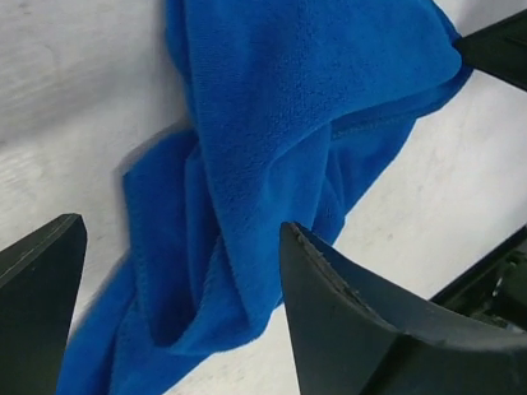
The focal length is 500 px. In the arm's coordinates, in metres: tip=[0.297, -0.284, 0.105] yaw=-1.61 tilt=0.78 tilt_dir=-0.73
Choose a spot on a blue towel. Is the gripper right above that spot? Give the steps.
Blue towel: pixel (310, 59)
Spot straight below the gripper: (79, 156)
Error right in the image ~ 0.092 m
Error up in the image ~ 0.043 m
Image right, in the arm's axes = (cos(yaw), sin(yaw)) = (cos(-1.61), sin(-1.61)) = (-0.039, -0.999)
Image up, in the arm's axes = (-sin(yaw), cos(yaw)) = (0.999, -0.039)
Move = error right * image right + error up * image up = 0.092 * (-0.039, -0.999) + 0.043 * (0.999, -0.039) = (0.039, -0.094) m
Goal = tip + move = (0.297, -0.284) + (0.039, -0.094) = (0.336, -0.378) m
Distance to move = sqrt(0.039**2 + (-0.094)**2) = 0.102 m
Lined up (within 0.02 m)? 0.102 >= 0.02, so no
